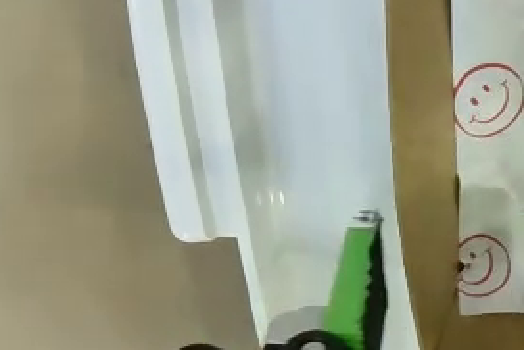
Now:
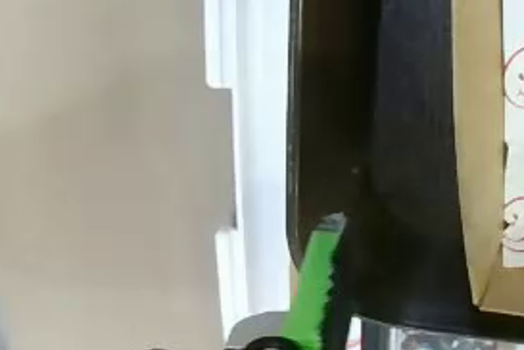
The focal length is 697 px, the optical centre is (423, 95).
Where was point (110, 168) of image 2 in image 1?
out of view
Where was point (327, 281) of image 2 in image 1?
on the gripper
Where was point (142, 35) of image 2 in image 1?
[23, 120]
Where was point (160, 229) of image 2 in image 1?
out of view
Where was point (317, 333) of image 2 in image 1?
on the gripper
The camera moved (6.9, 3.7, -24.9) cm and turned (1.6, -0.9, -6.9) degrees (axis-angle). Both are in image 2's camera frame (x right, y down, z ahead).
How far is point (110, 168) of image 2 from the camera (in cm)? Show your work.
Match in image 1: out of view, so can't triangulate
Depth by eye ≈ 46.6 cm
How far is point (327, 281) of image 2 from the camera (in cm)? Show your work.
Match in image 1: it moves with the camera, so can't triangulate
Depth by eye ≈ 12.4 cm
